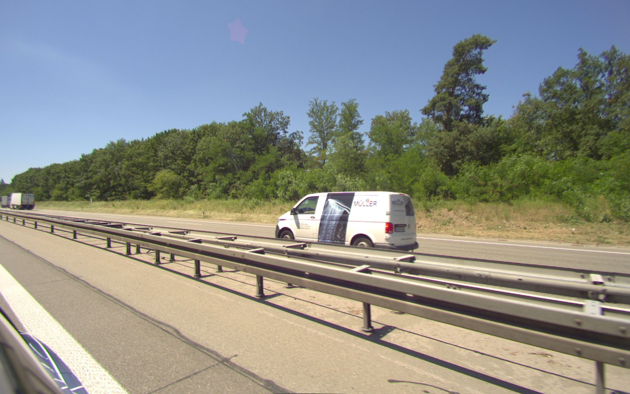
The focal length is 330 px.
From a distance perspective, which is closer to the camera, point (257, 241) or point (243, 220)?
point (257, 241)

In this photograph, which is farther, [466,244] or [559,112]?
[559,112]

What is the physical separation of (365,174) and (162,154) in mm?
59526

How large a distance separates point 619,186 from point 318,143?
120ft

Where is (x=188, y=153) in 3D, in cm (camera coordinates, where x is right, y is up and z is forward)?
(-2771, 934, 7444)

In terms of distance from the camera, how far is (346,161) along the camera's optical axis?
132 ft

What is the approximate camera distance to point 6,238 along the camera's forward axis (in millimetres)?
13283

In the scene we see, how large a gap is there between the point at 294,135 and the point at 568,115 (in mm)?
47251

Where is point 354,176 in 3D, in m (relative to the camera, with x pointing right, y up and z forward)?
(5.52, 2.37, 40.44)

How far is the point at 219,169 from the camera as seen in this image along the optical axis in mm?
61312

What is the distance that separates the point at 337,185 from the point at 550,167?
691 inches

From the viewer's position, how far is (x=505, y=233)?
6.80 metres

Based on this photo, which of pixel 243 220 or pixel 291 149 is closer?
pixel 243 220

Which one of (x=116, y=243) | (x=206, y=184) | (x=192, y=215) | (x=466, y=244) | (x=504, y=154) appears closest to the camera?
(x=466, y=244)

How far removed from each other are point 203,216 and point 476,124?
107 ft

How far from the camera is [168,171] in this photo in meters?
77.7

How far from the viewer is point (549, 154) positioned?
102ft

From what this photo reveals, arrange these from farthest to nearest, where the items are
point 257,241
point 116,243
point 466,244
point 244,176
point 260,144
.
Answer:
1. point 260,144
2. point 244,176
3. point 257,241
4. point 116,243
5. point 466,244

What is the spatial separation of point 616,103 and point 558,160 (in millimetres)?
12990

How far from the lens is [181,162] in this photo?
244ft

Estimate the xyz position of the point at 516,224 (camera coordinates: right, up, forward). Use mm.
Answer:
(4247, -567, 6744)

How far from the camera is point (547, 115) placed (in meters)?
34.6

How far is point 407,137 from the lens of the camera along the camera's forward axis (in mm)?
43324
